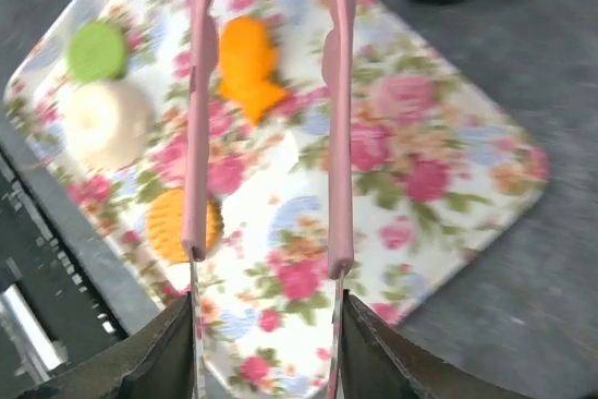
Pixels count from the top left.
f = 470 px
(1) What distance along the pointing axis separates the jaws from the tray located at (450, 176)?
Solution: 11.3 centimetres
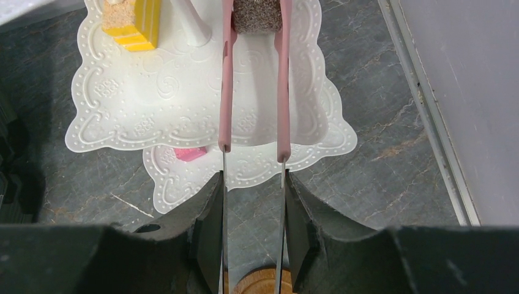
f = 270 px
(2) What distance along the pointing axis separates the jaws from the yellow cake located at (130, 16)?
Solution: 11.6 centimetres
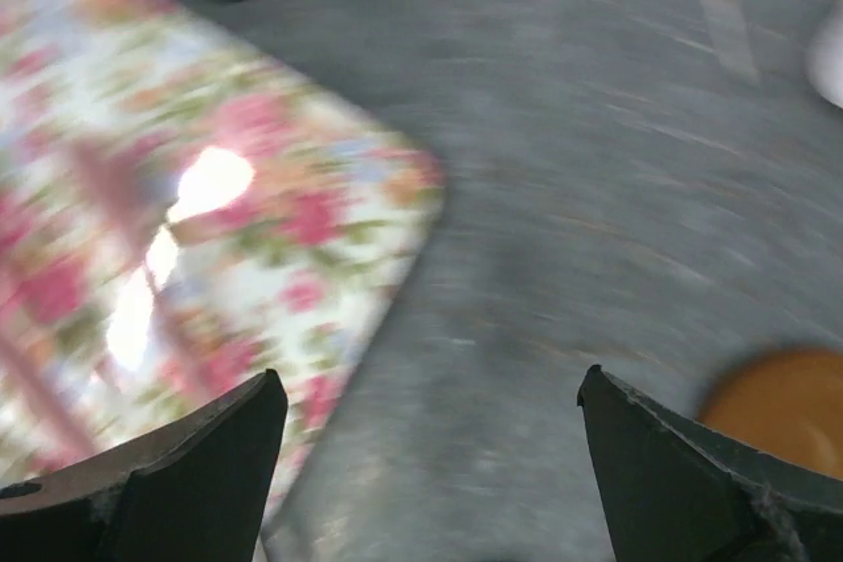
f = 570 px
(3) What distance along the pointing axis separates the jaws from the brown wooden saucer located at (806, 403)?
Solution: 6.2 centimetres
